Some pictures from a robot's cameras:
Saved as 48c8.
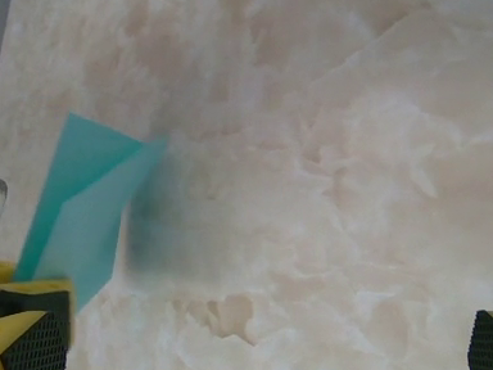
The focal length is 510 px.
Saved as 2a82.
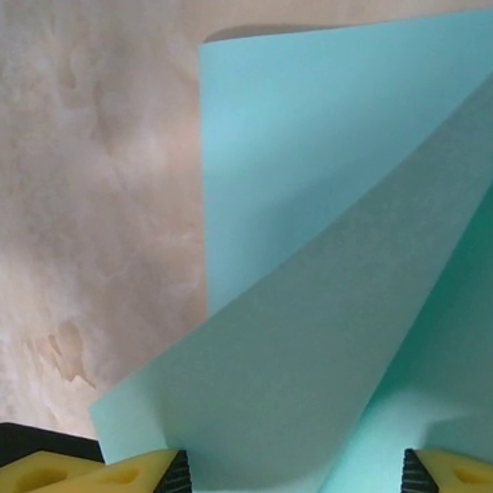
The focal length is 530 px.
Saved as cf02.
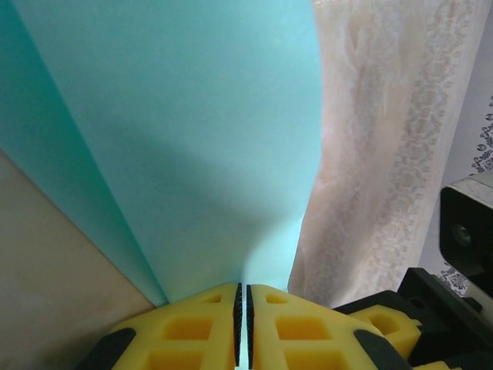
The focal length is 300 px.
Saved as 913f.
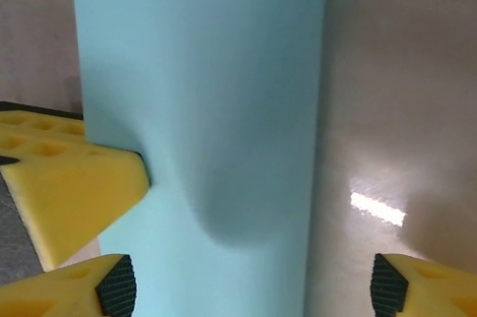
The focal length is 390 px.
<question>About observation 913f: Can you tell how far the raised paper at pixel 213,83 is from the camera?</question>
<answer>I'd say 4.1 in.</answer>
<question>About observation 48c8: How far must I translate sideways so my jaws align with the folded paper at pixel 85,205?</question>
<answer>Close to 4.2 in left.</answer>
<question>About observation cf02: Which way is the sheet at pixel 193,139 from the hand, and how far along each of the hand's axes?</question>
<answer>It needs 0.5 in left, 2.0 in up and 0.0 in back.</answer>
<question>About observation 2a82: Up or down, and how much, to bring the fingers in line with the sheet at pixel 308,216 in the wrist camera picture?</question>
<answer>Looks like 1.5 in up.</answer>
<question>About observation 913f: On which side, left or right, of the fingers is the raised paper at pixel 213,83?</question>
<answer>From what I can see, left.</answer>
